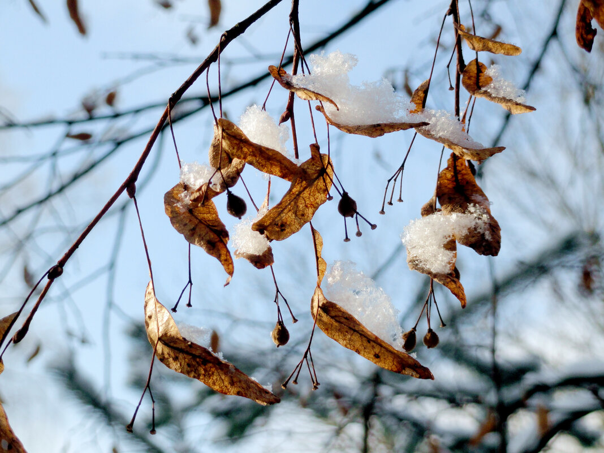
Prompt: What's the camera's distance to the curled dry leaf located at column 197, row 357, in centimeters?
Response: ~21.2 cm

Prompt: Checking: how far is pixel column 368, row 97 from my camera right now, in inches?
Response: ~8.7 in

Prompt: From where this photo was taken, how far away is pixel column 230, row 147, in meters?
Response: ~0.203 m

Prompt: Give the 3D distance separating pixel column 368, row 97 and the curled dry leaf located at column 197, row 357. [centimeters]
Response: ~11.0 cm

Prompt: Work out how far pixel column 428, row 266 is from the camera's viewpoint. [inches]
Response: ~8.6 in

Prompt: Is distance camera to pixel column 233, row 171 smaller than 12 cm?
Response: no

